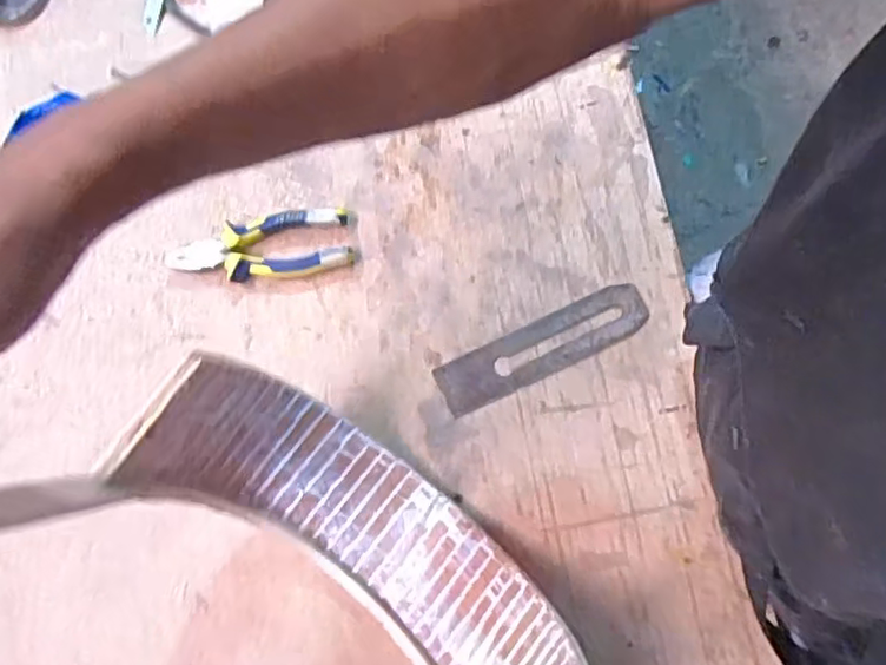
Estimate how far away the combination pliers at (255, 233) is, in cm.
64.5
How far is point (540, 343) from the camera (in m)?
0.621
